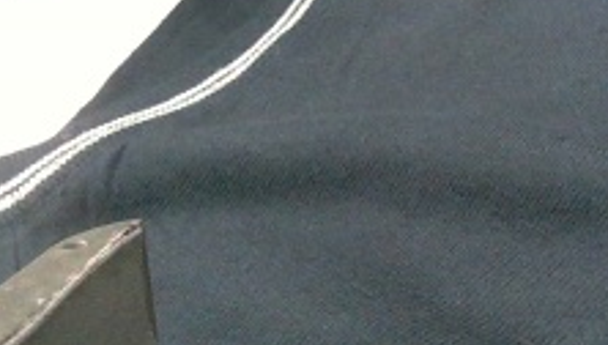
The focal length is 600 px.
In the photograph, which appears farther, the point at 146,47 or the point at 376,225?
the point at 146,47

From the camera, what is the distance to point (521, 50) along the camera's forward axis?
0.696 feet

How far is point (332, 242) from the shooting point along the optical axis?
7.12 inches

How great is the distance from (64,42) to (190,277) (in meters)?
0.162

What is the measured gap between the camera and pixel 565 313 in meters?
0.146

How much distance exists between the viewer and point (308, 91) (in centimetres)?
22.1

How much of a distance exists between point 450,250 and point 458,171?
0.029 meters

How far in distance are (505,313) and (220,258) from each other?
8.7 cm

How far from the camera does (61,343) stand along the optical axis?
7.2 cm

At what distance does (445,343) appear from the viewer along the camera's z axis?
0.490ft

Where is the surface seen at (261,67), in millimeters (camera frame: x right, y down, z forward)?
(-15, -40, 233)

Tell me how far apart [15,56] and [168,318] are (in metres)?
0.181

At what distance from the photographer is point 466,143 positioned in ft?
0.625

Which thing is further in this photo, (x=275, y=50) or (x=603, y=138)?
(x=275, y=50)

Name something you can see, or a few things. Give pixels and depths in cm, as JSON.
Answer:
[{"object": "flat knit", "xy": [513, 146], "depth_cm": 18.5}]

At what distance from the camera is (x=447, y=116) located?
200mm

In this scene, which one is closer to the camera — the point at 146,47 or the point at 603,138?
the point at 603,138

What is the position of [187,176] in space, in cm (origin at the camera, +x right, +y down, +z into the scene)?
(-3.7, 0.2, 19.7)
